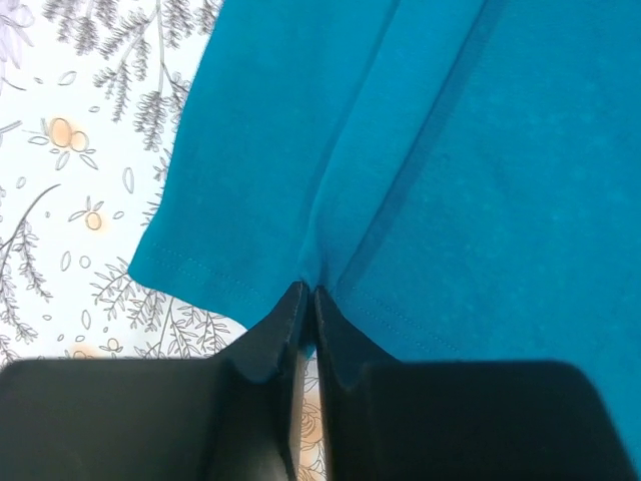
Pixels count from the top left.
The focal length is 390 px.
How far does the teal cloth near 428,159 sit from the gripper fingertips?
roughly 6.8cm

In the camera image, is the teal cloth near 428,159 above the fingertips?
yes

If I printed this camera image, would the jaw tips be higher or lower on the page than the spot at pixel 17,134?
lower

